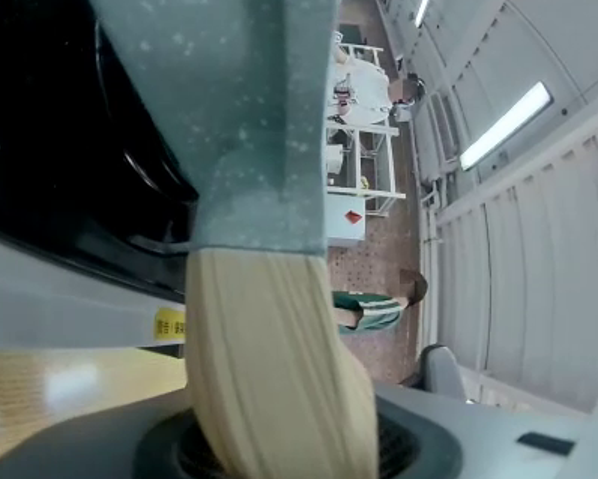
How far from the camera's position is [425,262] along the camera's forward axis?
280.0 cm

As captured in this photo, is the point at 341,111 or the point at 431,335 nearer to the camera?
the point at 341,111

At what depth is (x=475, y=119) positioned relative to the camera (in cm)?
236.7

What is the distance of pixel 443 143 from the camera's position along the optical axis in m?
2.775

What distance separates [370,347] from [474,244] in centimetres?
187.8

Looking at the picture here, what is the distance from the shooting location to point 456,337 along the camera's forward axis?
7.856 feet

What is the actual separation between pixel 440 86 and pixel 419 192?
5.773 ft

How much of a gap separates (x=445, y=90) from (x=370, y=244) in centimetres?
275.0

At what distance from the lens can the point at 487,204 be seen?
2207 mm

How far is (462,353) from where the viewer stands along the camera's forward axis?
7.222 feet

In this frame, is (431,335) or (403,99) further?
(431,335)

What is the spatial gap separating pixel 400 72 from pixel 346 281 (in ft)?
13.201

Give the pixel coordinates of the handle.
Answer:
(268, 371)

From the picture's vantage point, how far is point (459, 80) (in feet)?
8.555

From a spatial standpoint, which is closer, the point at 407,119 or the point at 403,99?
the point at 403,99

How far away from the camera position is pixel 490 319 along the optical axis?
6.321 feet

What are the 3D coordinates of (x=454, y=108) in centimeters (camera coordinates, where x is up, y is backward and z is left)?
(196.0, -274.9, -226.9)

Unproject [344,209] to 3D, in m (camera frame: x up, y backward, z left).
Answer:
(0.357, -2.637, -0.538)
